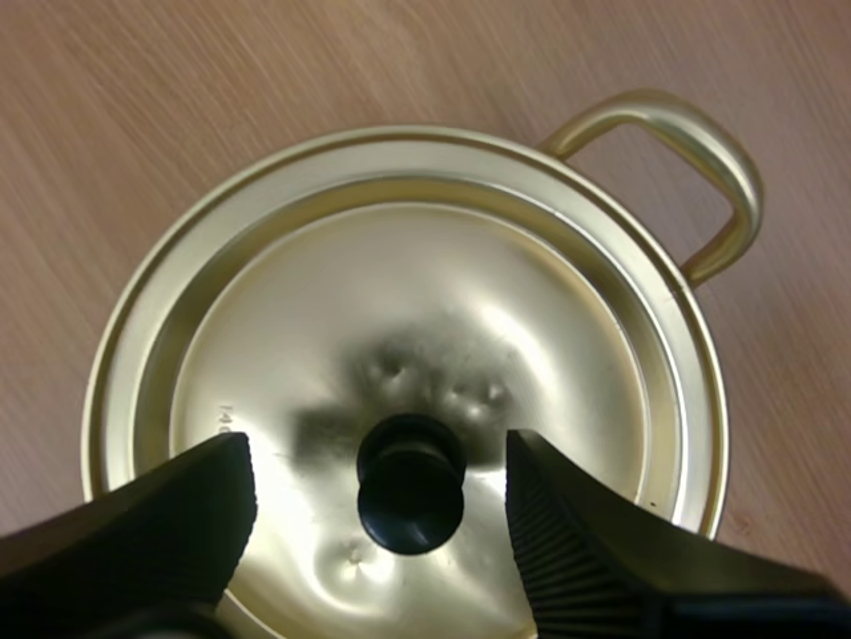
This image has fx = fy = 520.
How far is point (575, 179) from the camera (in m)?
0.13
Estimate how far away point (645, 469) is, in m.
0.14
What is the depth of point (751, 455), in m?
0.21
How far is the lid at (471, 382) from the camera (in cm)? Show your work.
Real size ≈ 16.5 cm
Edges: (92, 382), (720, 382)
Size in the image = 720 − 92 = 628 px
Distance from the camera = focal length × real size / size in the image = 520 × 16.5 / 628 = 13.7 cm
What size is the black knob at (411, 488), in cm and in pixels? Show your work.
Real size ≈ 3.4 cm
Edges: (411, 414), (411, 554)
Size in the image = 554 − 414 = 140 px
